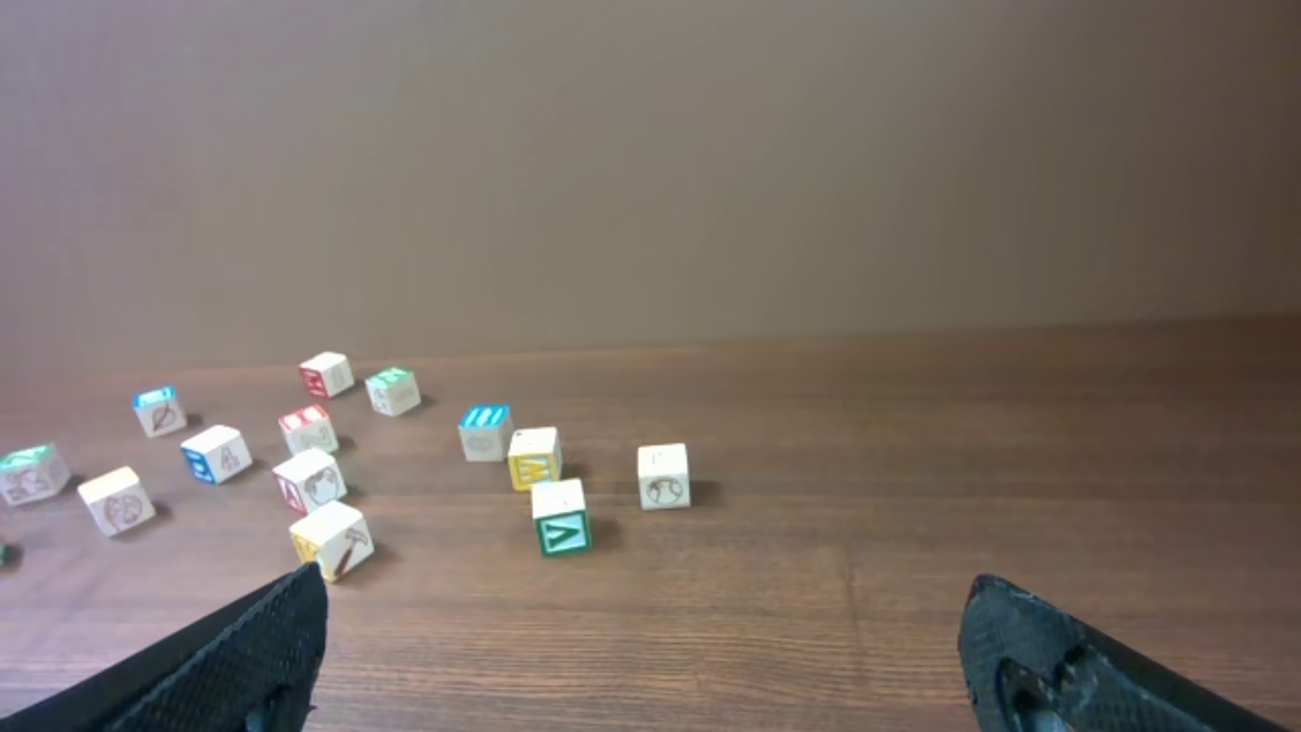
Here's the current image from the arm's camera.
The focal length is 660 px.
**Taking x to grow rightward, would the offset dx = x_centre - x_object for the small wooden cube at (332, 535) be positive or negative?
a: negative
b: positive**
b

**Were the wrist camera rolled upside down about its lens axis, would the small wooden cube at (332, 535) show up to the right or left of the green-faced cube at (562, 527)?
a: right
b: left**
a

